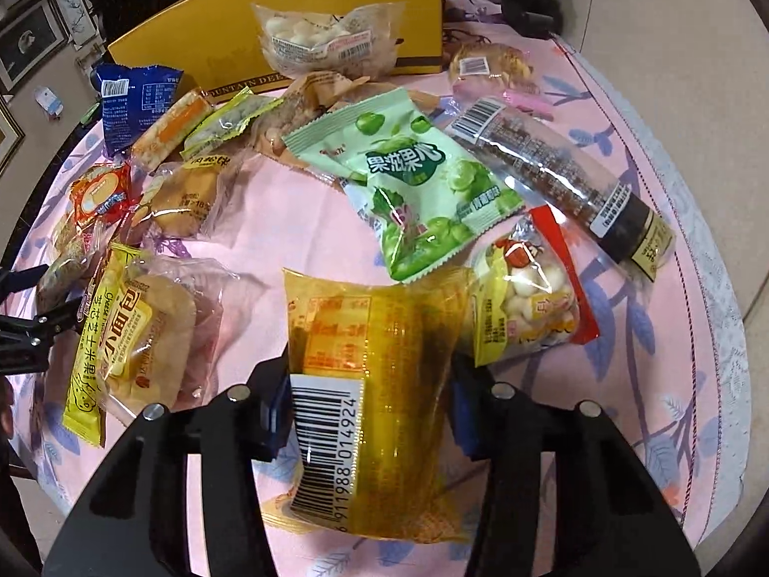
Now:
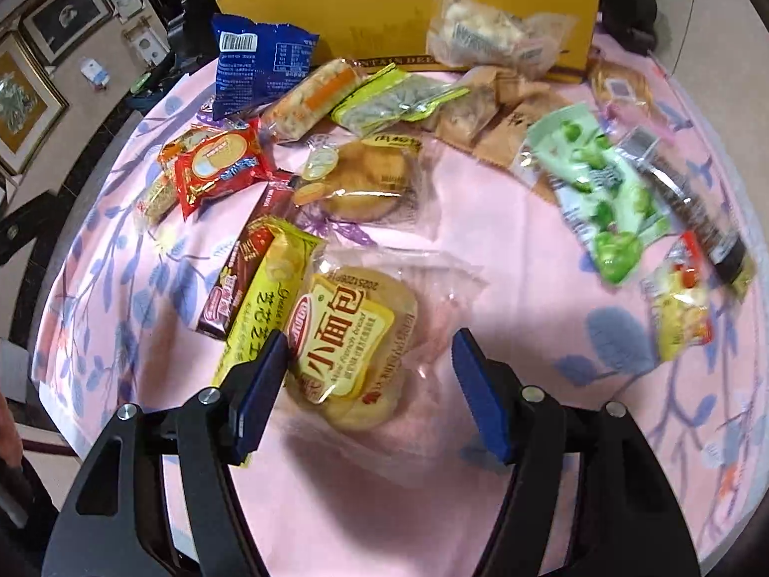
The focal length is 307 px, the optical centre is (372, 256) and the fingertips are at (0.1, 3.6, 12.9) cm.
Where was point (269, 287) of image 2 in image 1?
[104, 292]
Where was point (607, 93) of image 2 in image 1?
[459, 74]
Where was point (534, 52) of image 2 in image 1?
[358, 47]
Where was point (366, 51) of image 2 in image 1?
[223, 78]
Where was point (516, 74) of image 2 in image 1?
[332, 75]
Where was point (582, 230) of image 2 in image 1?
[376, 226]
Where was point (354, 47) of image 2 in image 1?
[212, 76]
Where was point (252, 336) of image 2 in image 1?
[89, 330]
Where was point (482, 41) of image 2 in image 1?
[294, 48]
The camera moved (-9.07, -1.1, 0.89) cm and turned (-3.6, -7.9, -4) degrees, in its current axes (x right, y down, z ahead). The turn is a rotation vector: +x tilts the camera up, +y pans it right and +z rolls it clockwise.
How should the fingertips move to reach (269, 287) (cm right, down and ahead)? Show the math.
In image 1: (104, 292)
Lens distortion: too large to triangulate
Estimated depth ≈ 14.6 cm
Right of the camera ≈ -5.1 cm
Down from the camera ≈ 1.5 cm
Offset = (right, down, depth) - fingertips = (-5.1, 1.5, 14.6) - (0.1, 3.6, 12.9) = (-5.2, -2.1, 1.7) cm
Between the fingers? no
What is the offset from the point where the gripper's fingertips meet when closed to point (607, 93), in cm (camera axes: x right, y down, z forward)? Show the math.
In image 1: (459, 74)
Lens distortion: too large to triangulate
Estimated depth ≈ 16.8 cm
Right of the camera ≈ 19.2 cm
Down from the camera ≈ -13.3 cm
Offset = (right, down, depth) - fingertips = (19.2, -13.3, 16.8) - (0.1, 3.6, 12.9) = (19.1, -16.9, 3.9) cm
Between the fingers? no
